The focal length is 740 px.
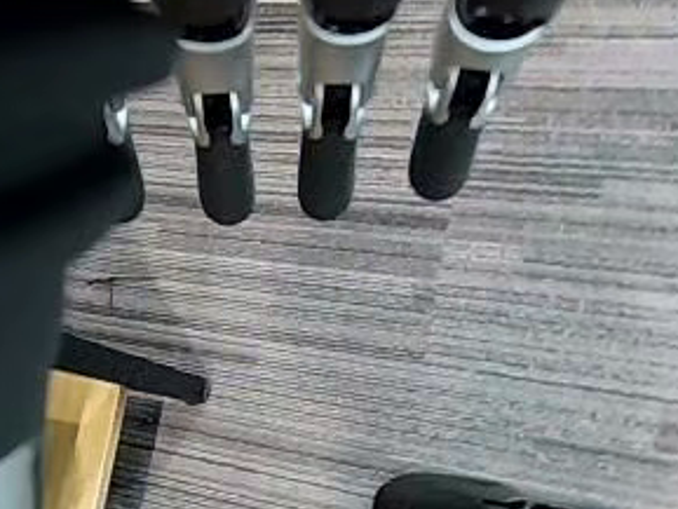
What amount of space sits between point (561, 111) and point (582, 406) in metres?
0.236

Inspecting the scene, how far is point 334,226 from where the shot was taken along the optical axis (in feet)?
2.161

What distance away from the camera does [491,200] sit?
64.1cm

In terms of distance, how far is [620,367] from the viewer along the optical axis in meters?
0.586

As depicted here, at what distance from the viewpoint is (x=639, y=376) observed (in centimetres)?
58.1

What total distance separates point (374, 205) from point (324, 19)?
510 mm

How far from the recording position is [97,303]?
678 millimetres

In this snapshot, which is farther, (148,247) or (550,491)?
(148,247)

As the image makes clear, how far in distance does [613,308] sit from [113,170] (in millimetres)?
584

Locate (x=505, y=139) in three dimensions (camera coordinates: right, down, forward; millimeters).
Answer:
(129, -89, 655)

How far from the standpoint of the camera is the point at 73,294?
0.686 metres

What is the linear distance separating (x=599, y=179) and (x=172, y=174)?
36.0cm

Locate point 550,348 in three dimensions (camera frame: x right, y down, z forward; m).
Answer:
(0.156, 0.074, 0.598)

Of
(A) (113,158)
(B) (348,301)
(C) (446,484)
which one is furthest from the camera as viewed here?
(B) (348,301)

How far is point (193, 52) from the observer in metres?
0.138

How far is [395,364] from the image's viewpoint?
0.613 metres

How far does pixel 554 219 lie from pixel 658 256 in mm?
76

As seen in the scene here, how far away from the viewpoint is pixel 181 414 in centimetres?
63.0

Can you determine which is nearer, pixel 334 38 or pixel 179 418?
pixel 334 38

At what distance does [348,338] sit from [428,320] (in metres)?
0.065

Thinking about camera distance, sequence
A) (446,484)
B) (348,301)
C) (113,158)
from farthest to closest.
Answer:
(348,301)
(446,484)
(113,158)

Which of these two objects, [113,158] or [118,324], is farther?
[118,324]

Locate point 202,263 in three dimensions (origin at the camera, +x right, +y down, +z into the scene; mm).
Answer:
(-123, 7, 671)
